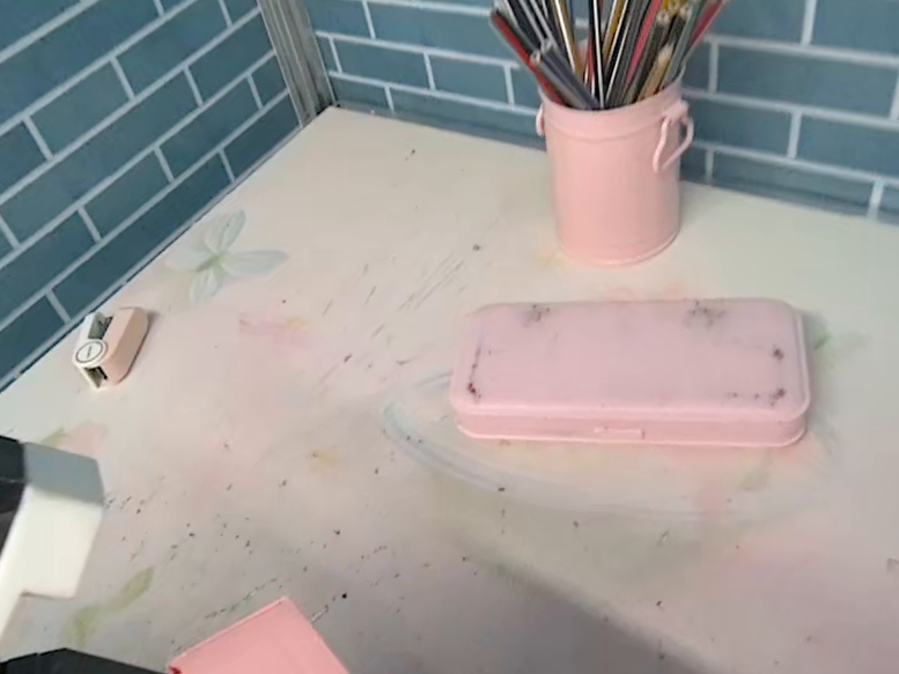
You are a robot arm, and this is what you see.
Prompt: Planning a pinch grasp on the pencil case at [682, 372]: how wide is it? Reply in plain English.
Response: roughly 87 mm

Prompt: What's the depth to the pencil case at [682, 372]? Reply in plain English.
Response: The pencil case at [682, 372] sits about 452 mm away.

Prompt: Roughly how long would you say the pencil case at [682, 372] is? Reply in plain English.
Response: Around 202 mm long.

